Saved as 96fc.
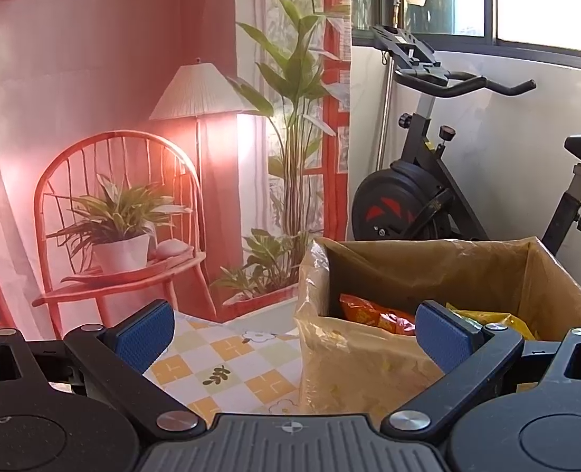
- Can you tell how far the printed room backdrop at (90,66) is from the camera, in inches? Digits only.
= 26.3
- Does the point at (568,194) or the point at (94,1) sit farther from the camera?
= point at (568,194)
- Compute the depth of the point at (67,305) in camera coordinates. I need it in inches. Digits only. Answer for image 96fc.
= 32.4
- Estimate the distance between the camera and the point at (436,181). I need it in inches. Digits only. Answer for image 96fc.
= 48.5
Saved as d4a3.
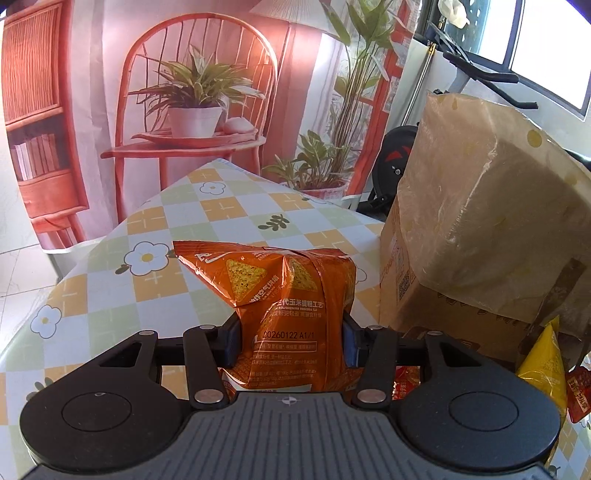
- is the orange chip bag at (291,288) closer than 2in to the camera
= Nope
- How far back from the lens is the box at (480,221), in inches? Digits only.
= 5.6
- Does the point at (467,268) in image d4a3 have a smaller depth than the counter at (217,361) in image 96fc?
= Yep
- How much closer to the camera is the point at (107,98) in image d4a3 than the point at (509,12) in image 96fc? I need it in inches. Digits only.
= 27.9
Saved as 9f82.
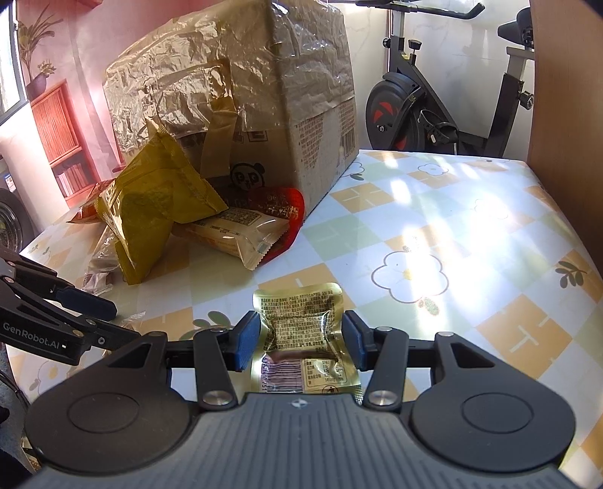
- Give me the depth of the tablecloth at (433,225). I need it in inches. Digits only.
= 9.3
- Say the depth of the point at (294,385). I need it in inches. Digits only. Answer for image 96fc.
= 21.5
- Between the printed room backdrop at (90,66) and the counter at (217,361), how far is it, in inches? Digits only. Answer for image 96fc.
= 24.1
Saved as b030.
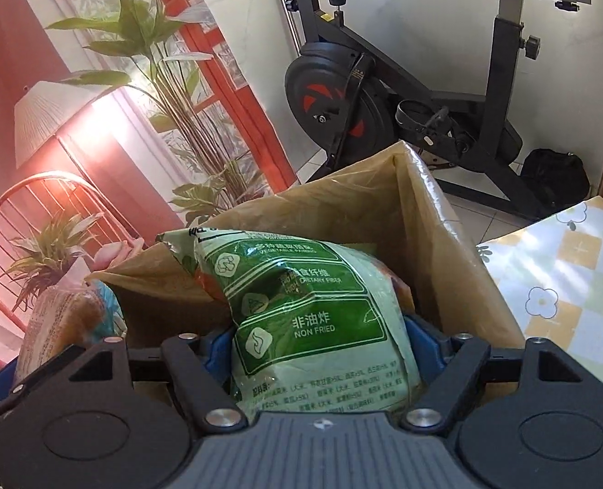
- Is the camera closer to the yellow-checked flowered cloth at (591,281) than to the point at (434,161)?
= Yep
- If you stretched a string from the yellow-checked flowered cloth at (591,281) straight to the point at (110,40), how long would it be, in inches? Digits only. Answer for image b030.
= 37.6
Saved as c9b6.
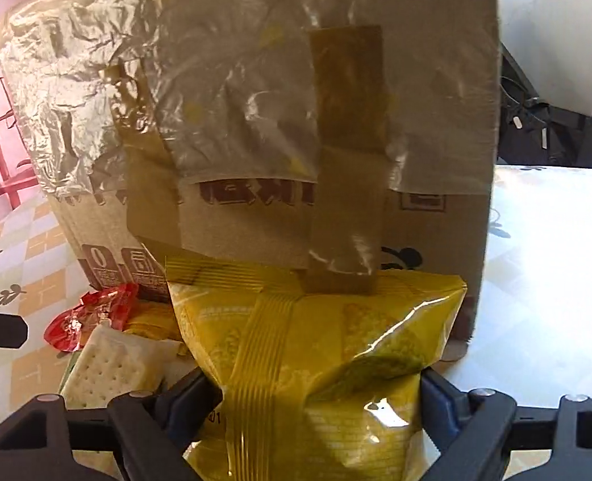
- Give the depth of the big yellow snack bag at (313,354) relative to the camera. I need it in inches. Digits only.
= 4.3
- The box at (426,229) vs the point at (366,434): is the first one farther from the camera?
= Yep
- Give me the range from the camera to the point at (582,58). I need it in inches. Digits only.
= 35.3
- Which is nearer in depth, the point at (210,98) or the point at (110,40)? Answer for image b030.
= point at (110,40)
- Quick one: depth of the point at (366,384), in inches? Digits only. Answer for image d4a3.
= 2.6
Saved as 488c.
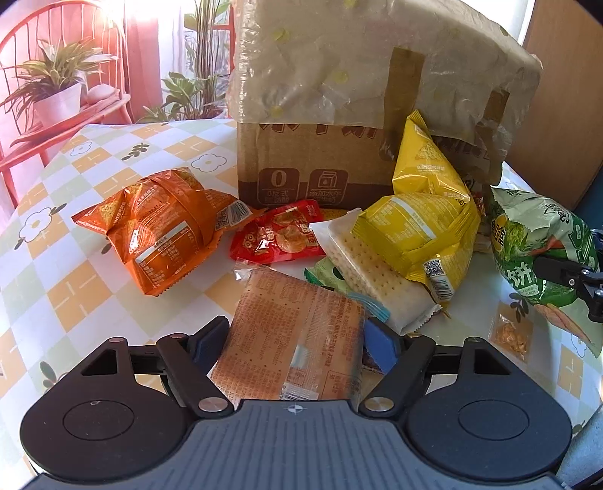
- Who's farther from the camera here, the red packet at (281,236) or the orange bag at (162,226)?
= red packet
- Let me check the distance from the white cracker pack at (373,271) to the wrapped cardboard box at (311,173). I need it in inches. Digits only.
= 4.0
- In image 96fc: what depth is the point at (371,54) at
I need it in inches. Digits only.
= 58.4
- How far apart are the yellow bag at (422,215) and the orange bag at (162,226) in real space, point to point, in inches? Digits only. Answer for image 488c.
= 6.7
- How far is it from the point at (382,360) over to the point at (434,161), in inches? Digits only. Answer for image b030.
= 46.4
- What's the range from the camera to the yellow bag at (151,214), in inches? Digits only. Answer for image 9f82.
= 8.9
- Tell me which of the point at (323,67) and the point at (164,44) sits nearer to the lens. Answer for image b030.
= point at (164,44)
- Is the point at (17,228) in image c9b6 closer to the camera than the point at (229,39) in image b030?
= Yep
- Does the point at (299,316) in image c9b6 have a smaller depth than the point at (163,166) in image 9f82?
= Yep
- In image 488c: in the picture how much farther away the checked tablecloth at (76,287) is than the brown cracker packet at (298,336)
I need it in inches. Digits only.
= 1.9
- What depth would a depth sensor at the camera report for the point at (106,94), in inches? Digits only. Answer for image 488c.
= 21.0
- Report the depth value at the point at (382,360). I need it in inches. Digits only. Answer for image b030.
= 3.8
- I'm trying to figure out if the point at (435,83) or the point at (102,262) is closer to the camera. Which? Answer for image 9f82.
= point at (102,262)
